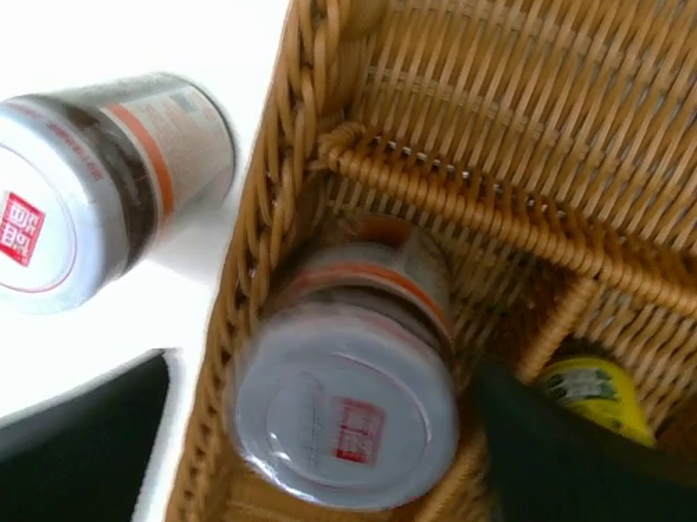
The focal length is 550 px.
object width the lid at (342,400):
6 cm
the wicker tray at (576,122) range from camera:
19 cm
